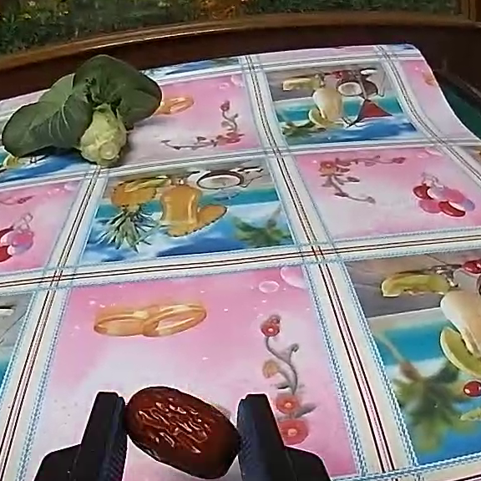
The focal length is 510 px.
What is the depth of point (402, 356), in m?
0.204
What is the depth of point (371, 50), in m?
0.482
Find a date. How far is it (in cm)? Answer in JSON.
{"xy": [182, 443], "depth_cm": 11.3}
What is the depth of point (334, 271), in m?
0.259
